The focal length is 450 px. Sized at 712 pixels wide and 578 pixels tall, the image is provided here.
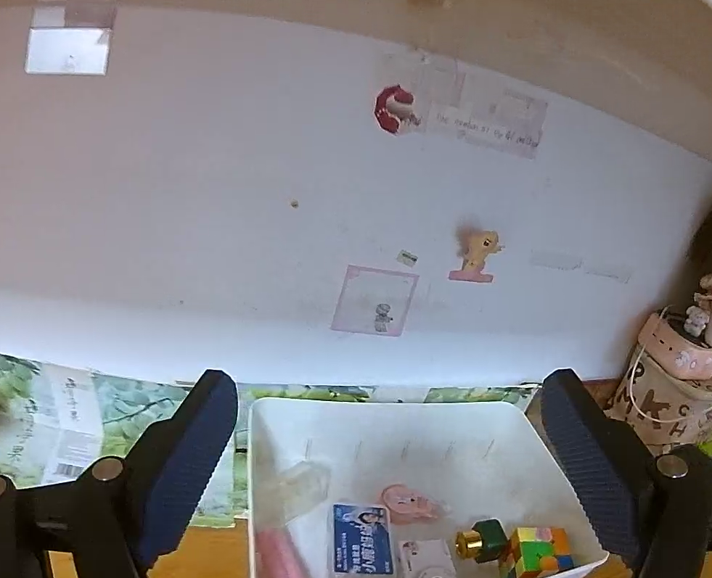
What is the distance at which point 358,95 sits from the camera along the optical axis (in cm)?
34.1

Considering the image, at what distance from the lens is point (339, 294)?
0.419 m

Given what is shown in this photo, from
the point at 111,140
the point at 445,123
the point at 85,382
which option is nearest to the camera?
the point at 111,140

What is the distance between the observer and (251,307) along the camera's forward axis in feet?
1.331

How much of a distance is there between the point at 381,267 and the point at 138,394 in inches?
11.20

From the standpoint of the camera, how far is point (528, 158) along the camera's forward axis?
39.5 centimetres

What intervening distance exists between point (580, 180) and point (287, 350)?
13.77 inches

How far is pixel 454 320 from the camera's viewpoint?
46.0 cm

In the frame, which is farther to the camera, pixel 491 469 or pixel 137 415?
pixel 491 469

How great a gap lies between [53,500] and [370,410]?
0.423m

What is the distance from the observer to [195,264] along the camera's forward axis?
0.377 meters

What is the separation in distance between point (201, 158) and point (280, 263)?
0.116 metres

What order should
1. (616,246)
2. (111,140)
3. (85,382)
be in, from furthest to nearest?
(616,246) > (85,382) > (111,140)

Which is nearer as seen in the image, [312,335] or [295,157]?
[295,157]

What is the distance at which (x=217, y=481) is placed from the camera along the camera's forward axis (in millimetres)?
430

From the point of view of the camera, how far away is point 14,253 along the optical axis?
13.07 inches

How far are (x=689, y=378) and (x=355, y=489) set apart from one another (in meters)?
0.442

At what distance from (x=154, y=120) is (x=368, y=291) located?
0.247 meters

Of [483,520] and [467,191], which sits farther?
[483,520]

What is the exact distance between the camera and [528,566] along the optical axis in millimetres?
328

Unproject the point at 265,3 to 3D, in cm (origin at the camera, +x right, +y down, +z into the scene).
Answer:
(-7.1, -20.8, 27.5)

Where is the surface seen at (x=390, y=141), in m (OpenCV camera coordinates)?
(0.029, -0.125, 0.364)

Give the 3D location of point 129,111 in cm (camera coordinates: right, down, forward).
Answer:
(-18.6, -13.9, 30.7)
